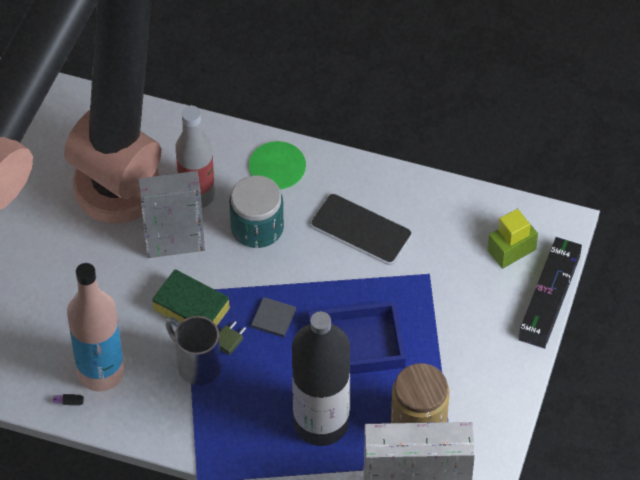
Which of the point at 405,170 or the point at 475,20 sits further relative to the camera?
the point at 475,20

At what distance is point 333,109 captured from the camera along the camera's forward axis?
200.73 inches

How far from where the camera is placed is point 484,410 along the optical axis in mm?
4018

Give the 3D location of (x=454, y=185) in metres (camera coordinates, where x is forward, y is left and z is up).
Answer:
(4.252, -0.226, 0.092)

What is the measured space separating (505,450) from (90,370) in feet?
2.18

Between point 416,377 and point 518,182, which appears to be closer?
point 416,377

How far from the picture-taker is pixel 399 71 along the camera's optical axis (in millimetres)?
5150

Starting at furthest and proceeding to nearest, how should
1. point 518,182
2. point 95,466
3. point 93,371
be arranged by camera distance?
1. point 518,182
2. point 95,466
3. point 93,371

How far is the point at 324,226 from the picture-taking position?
165.29 inches

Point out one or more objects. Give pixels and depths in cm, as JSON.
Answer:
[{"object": "bottle", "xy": [321, 381], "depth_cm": 380.9}, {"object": "phone", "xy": [361, 229], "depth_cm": 419.5}]

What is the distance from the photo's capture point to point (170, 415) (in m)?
4.01

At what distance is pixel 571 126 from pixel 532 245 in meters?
0.96

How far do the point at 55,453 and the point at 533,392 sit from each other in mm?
1059

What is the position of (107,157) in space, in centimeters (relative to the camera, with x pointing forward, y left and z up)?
(410.2, 34.4, 13.4)

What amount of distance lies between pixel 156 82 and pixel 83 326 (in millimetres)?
1337

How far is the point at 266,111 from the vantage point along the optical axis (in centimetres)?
509.6

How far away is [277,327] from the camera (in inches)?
160.95

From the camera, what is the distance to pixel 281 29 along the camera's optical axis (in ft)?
17.09
